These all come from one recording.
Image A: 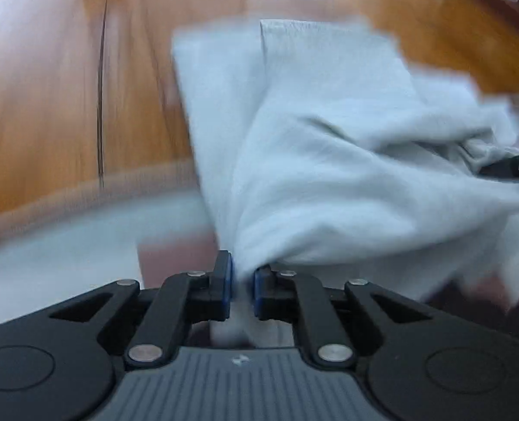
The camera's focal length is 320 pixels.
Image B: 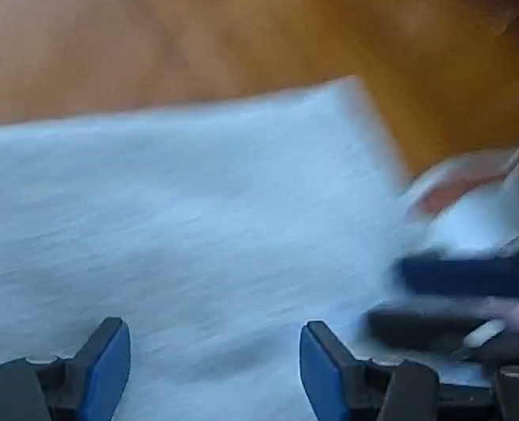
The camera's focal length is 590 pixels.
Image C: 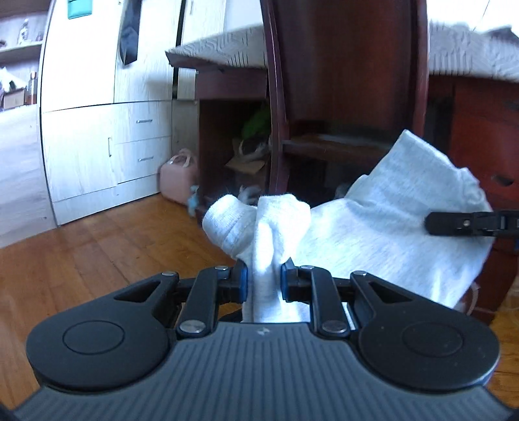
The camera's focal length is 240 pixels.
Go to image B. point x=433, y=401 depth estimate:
4 inches.
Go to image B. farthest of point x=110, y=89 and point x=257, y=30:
Point x=257, y=30.
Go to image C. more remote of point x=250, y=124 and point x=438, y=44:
Point x=250, y=124.
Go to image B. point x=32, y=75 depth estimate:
11 inches.
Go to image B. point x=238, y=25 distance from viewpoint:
16 inches.
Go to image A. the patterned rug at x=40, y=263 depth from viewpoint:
9 inches.
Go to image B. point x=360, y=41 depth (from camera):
19 inches.
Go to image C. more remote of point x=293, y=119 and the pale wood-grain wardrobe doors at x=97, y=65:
The pale wood-grain wardrobe doors at x=97, y=65.
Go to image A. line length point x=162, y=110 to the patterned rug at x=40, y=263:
8 inches.
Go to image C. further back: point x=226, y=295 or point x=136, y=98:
Point x=136, y=98.
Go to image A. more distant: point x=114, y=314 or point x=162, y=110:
Point x=162, y=110.
